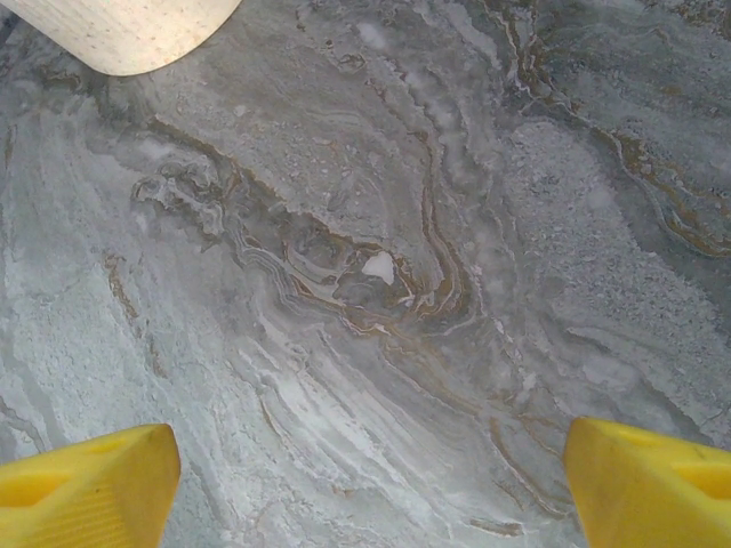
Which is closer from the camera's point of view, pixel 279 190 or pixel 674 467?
pixel 674 467

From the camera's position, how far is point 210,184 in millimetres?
334

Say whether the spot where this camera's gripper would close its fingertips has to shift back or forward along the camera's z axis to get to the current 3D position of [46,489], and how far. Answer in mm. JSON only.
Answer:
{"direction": "back", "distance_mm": 22}

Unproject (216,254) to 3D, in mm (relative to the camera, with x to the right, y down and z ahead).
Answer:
(-106, -14, 313)

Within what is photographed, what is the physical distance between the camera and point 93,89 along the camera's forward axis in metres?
0.415

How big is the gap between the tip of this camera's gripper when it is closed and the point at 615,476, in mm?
46

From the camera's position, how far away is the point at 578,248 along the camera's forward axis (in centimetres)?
23.7

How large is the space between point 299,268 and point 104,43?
0.262 metres

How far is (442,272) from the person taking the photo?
258mm

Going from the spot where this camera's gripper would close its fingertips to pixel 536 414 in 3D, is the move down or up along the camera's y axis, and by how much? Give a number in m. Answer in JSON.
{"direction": "down", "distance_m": 0.035}

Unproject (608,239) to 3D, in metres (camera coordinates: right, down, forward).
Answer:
(0.127, -0.019, 0.234)

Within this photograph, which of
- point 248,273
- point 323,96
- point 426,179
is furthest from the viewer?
point 323,96

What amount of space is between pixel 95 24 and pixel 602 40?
0.362 metres

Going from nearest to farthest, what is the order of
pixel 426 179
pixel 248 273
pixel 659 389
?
pixel 659 389 → pixel 426 179 → pixel 248 273

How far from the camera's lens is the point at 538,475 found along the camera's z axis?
0.214 m

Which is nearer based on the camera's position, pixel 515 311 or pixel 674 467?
pixel 674 467

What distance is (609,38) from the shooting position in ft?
0.871

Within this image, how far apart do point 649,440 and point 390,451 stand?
0.574ft

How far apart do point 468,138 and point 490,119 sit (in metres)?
0.018

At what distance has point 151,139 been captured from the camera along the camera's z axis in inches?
14.52

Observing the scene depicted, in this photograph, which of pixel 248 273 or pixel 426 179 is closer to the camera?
pixel 426 179

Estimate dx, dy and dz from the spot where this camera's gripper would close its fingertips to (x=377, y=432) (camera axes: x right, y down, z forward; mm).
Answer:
(5, 51, 151)

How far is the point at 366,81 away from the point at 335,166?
0.221 ft

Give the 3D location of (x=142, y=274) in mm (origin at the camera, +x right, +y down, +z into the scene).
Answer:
(-167, 0, 330)

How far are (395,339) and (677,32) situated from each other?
0.784ft

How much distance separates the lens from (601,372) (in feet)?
0.714

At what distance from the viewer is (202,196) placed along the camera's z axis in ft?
1.091
